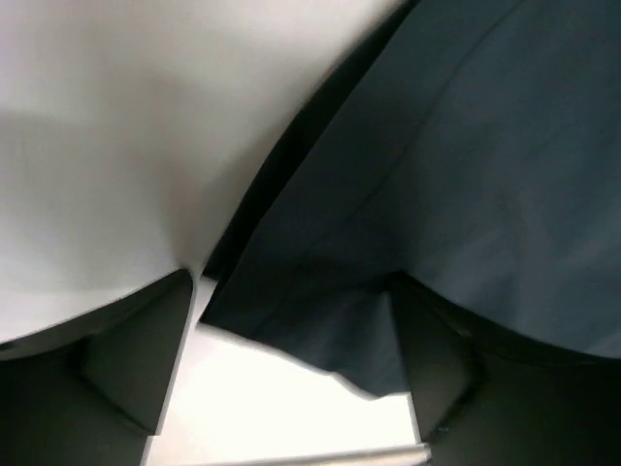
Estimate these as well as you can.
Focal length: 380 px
what is the distance from camera to the spot at (562,270) minus the distance to the spot at (104,43)
Tell me briefly.

That's about 94 millimeters.

Estimate the distance between the camera and the spot at (236,284). Tell me briefly.

Its depth is about 132 millimeters.

How far from the camera would you say the spot at (437,211) is? Tell me briefly.

134 millimeters.

